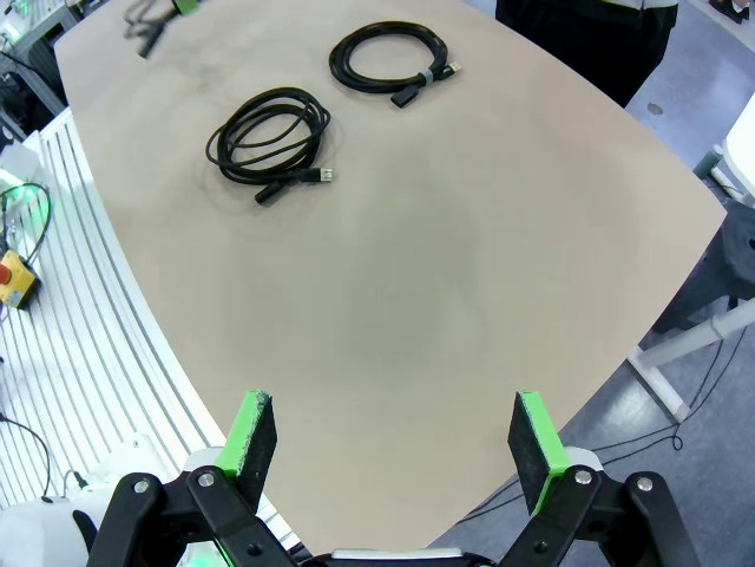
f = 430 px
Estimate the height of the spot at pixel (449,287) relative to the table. ~0.0 centimetres
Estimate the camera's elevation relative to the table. ~37.3 centimetres
